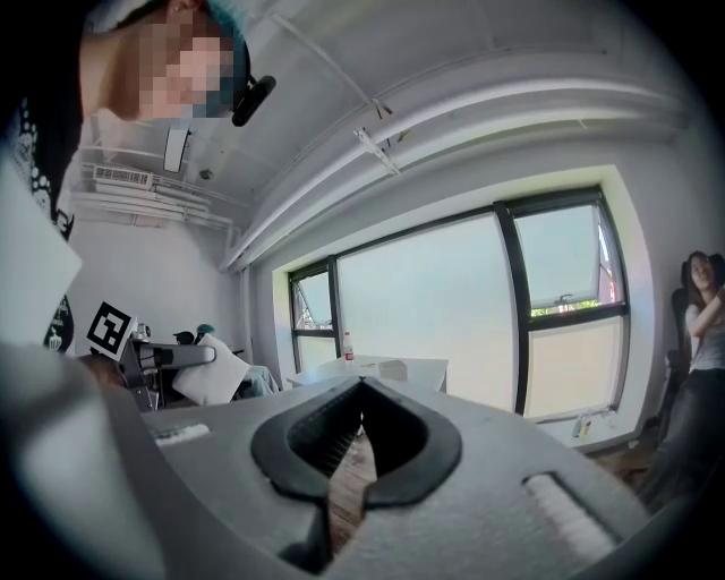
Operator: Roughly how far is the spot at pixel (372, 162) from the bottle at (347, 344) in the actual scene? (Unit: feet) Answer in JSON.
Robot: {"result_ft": 3.9}
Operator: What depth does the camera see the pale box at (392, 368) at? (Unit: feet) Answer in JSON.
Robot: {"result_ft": 2.7}
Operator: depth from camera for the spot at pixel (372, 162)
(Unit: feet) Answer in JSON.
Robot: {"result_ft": 3.0}
